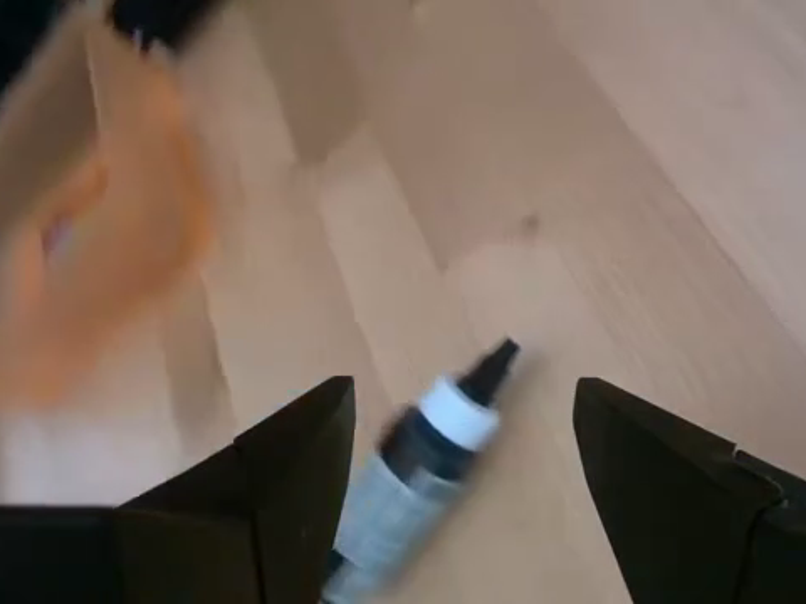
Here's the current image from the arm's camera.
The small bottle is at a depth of 19.3 cm.
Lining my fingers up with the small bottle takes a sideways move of 1.3 cm to the left.
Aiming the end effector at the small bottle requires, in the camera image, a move down.
